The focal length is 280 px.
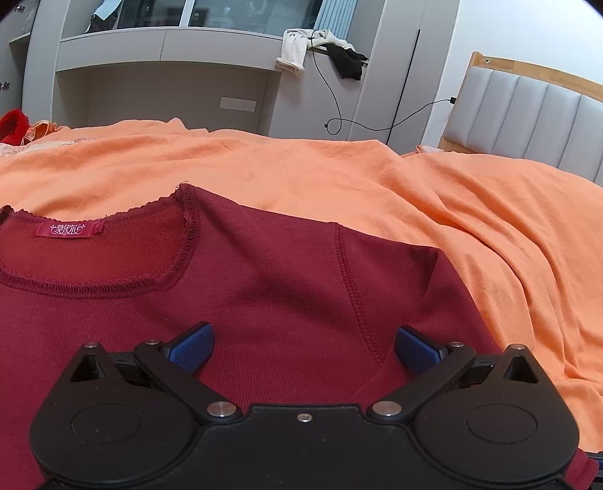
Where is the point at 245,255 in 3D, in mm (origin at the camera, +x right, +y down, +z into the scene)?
(-39, -4, 178)

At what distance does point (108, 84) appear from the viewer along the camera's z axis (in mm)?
1314

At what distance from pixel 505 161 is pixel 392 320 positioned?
1.413 ft

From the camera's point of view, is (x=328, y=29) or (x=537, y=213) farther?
(x=328, y=29)

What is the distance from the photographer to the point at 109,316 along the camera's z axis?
11.0cm

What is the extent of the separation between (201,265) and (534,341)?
0.919 ft

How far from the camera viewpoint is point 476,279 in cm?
19.4

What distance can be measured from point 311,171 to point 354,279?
219 millimetres

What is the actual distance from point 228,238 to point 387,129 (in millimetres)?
1719

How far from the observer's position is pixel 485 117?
93.9cm

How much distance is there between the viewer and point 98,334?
0.328ft

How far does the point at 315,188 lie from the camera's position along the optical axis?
0.310 meters

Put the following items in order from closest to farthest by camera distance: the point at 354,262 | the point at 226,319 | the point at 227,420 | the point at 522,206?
the point at 227,420, the point at 226,319, the point at 354,262, the point at 522,206

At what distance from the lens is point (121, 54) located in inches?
37.07

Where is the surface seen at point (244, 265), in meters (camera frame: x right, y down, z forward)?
(-0.038, 0.003, 0.174)

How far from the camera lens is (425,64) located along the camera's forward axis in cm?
137.4

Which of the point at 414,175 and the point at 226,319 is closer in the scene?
the point at 226,319

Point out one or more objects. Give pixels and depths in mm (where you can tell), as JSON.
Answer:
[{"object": "hanging cable", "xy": [339, 124]}, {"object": "padded headboard", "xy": [528, 121], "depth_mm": 745}, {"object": "orange bed cover", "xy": [339, 177], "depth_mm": 350}]
